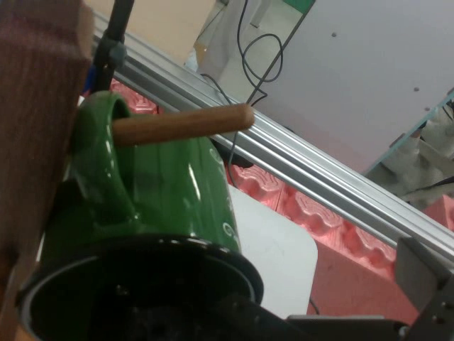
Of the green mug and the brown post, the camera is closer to the brown post.
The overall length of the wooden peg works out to 5 cm.
